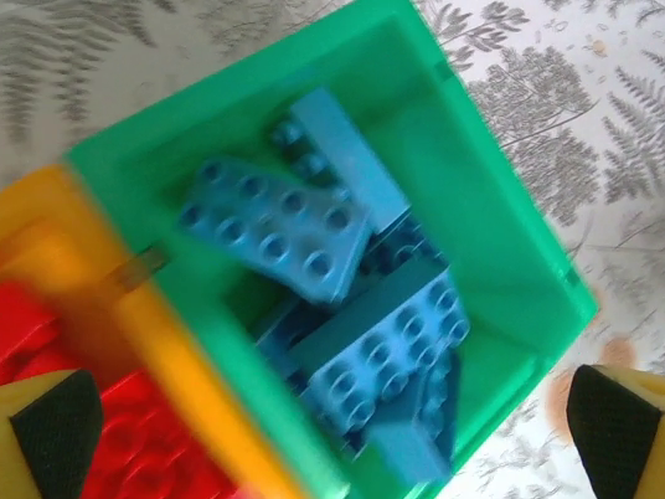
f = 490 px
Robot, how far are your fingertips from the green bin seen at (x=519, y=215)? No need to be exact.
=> 11 cm
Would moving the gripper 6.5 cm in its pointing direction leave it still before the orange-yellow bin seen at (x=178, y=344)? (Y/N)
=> N
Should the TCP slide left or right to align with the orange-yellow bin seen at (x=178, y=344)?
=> left
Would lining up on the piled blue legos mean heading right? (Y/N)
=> N
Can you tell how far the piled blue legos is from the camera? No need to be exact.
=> 17 cm
